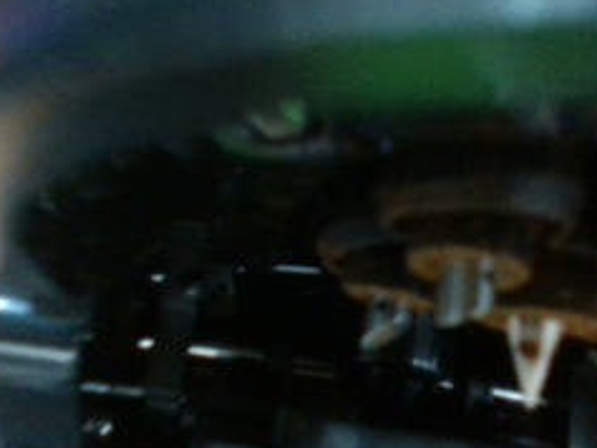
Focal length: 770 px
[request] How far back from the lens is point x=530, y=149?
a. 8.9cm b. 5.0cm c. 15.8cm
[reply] b.
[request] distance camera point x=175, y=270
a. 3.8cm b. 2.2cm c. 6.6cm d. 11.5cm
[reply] d.
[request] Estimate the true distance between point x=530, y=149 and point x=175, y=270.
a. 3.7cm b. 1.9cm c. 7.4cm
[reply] c.
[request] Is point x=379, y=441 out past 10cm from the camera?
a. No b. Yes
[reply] a.
